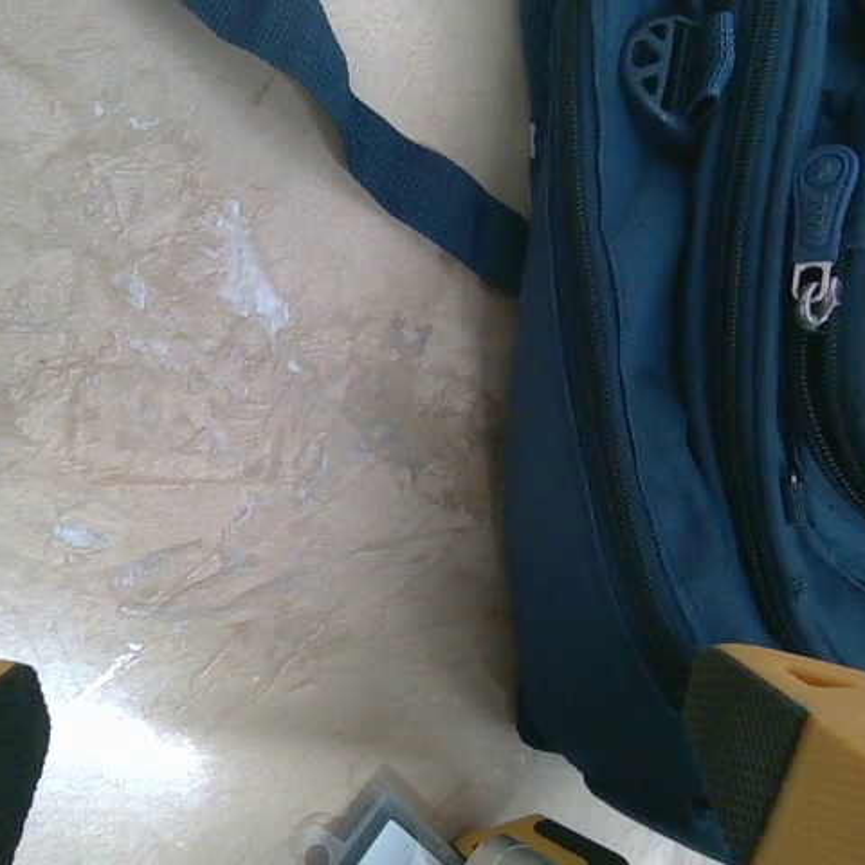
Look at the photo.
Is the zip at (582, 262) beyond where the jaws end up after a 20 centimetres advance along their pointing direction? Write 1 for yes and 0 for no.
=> 0
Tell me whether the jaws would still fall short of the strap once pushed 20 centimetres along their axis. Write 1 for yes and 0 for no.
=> 0
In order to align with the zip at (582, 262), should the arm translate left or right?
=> right
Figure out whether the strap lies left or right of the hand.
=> right
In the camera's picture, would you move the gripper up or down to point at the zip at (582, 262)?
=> up
